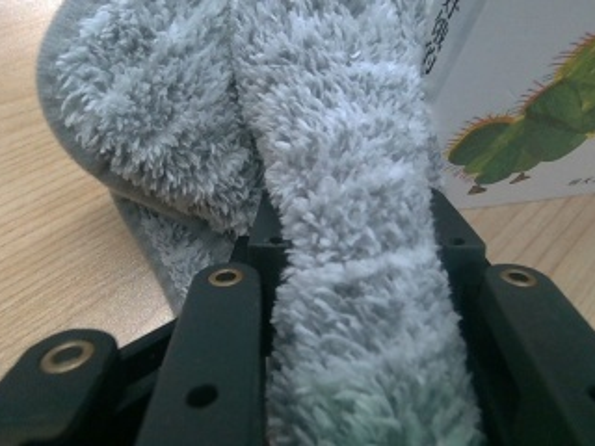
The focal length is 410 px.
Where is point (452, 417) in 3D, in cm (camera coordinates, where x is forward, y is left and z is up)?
(6.0, -2.4, -3.0)

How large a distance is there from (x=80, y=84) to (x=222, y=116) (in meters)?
0.030

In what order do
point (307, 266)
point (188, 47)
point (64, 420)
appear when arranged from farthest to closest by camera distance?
point (188, 47) > point (307, 266) > point (64, 420)

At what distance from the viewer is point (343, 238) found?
0.069 meters

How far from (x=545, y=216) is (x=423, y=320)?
0.341 ft

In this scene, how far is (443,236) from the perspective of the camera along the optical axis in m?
0.075

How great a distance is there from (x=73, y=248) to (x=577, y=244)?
165 millimetres

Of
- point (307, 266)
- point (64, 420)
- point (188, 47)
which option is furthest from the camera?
point (188, 47)

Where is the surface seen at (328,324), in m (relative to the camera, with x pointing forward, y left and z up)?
(0.065, -0.005, -0.016)

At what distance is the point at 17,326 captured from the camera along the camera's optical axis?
0.365 ft

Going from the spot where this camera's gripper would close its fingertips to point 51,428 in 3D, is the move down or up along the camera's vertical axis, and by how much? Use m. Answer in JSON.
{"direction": "down", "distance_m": 0.016}

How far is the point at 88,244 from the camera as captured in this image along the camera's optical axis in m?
0.123

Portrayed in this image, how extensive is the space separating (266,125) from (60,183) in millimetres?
86

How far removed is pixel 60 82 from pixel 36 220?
0.179 feet

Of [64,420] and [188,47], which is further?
[188,47]

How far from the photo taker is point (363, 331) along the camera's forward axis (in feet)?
0.208

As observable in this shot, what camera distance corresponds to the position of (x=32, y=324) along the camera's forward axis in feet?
0.367

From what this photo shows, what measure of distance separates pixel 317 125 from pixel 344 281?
31 mm

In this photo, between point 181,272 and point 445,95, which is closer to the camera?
point 445,95

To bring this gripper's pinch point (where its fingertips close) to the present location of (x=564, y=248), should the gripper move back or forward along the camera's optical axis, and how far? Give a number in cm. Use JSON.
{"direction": "forward", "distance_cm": 2.2}

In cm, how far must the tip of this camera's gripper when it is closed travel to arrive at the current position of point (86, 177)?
9.0

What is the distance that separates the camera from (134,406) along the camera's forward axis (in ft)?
0.214

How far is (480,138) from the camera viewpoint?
0.102 metres

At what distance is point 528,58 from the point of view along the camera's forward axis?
0.268 feet

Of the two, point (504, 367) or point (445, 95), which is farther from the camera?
point (445, 95)

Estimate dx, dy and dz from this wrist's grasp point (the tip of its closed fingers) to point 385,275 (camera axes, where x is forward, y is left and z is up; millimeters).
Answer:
(-47, 3, -1)

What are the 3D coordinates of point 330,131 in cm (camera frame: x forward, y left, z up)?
(7.7, -0.6, 1.8)
